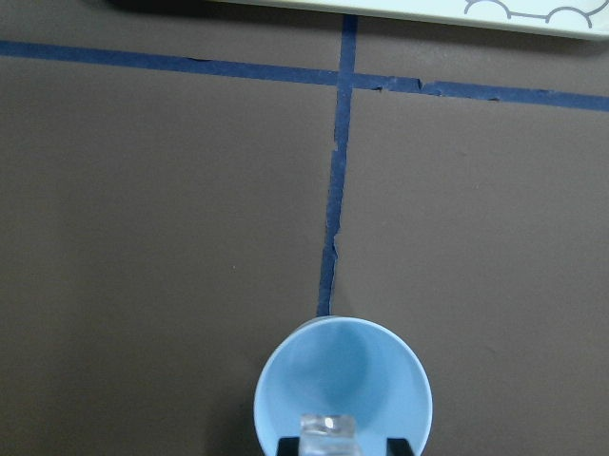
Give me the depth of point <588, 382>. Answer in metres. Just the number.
0.275
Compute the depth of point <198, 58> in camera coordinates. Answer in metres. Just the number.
0.283
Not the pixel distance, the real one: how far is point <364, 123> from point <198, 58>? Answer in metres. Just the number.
0.115
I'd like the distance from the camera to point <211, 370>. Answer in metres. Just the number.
0.271
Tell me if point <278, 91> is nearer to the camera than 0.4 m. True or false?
True.
